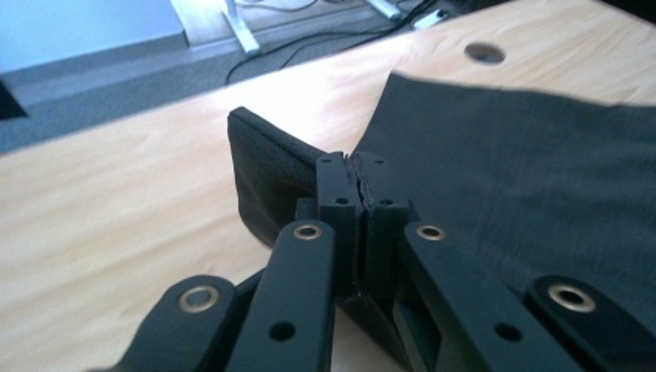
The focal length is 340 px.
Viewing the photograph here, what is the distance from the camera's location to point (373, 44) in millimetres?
430

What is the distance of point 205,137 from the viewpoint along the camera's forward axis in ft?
1.082

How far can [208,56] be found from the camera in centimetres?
156.4

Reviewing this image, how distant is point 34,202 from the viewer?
0.930 feet

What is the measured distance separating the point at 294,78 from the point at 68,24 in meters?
1.515

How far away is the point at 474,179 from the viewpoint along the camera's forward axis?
0.295 meters

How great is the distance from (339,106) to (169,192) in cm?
18.7

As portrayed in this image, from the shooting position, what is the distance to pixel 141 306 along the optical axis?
0.229 m

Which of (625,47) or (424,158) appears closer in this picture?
(424,158)

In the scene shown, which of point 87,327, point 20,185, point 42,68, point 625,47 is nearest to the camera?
point 87,327

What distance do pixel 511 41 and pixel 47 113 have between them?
1.621m

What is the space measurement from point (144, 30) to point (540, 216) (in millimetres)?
1754

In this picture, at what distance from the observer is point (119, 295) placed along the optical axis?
0.234 m

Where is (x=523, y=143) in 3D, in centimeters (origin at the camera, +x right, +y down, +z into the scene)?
(18.8, -4.1, 32.0)

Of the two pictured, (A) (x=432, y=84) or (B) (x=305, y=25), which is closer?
(A) (x=432, y=84)

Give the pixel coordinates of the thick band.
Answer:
[269,166]

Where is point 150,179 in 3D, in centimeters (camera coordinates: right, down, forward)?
(-15.8, -0.7, 29.9)

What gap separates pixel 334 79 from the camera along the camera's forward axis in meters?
0.385
